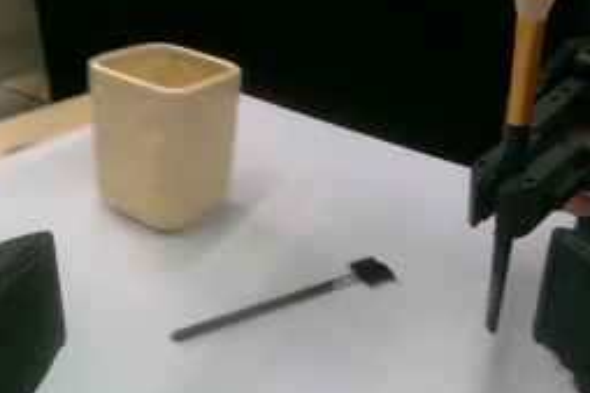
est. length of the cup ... 139 mm
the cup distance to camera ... 324 mm
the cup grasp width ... 96 mm
